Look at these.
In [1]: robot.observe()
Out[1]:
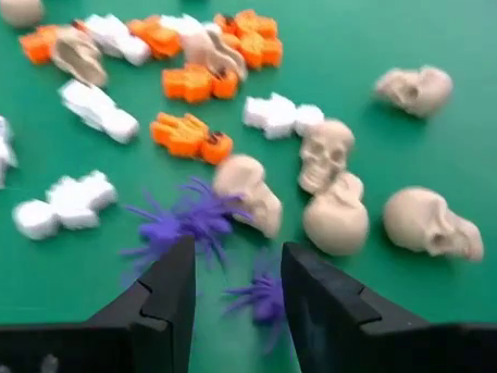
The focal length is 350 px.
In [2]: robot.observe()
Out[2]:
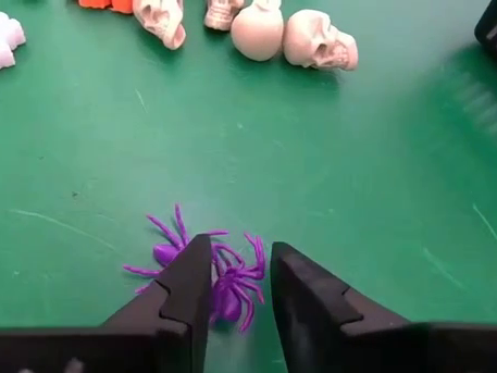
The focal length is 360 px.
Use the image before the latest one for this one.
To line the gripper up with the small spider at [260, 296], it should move 0.009 m to the right and 0.022 m down.
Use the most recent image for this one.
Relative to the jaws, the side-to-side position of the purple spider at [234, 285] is 0.002 m to the left.
